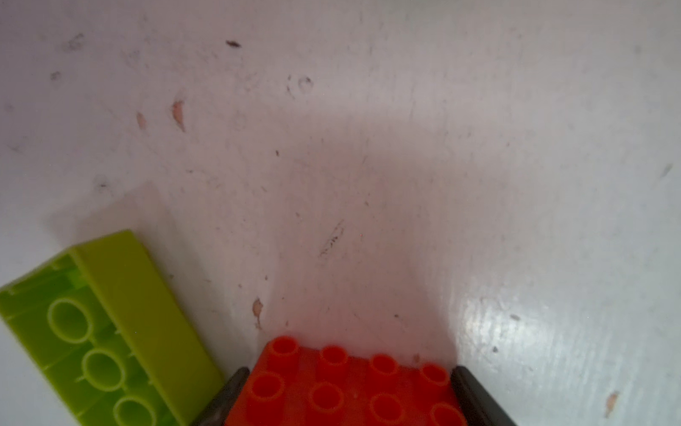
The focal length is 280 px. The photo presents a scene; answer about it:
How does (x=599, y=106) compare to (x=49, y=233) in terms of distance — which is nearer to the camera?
(x=599, y=106)

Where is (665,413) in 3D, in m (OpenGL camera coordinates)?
(0.108, -0.062, -0.088)

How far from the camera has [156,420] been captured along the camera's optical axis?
8.5 centimetres

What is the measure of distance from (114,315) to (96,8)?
0.081 m

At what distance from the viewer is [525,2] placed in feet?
0.239

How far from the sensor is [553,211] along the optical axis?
0.081 m

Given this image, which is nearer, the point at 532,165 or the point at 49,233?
the point at 532,165

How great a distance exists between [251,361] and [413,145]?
89 millimetres

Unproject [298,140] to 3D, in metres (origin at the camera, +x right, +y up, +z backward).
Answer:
(-0.012, 0.020, -0.086)

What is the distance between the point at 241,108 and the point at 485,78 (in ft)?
0.227

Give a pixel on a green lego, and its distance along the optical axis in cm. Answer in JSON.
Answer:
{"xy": [117, 339], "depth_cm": 8.5}

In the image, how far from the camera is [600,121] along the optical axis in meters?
0.075

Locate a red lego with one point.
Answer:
[350,413]

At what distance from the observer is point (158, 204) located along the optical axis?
0.095 metres

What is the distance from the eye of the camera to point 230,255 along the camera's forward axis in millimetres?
95

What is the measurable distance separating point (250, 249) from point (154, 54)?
60 millimetres

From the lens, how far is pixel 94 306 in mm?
82

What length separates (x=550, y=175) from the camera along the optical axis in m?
0.079
